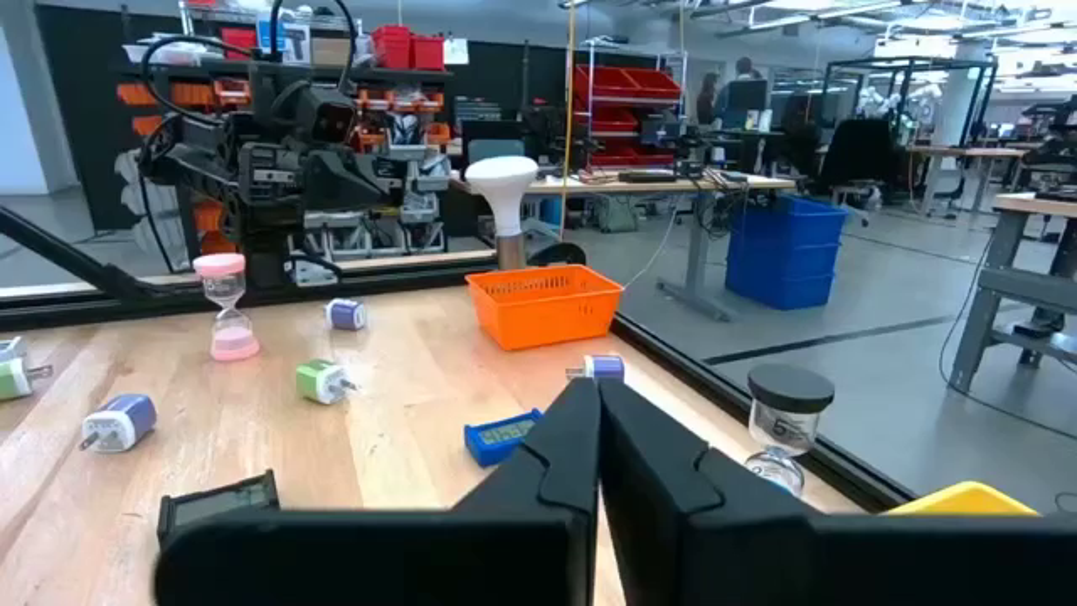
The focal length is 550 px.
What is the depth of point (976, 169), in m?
4.72
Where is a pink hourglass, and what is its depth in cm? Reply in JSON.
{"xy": [219, 268], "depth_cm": 51.1}
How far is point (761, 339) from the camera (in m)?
2.73
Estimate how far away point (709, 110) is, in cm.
409.9
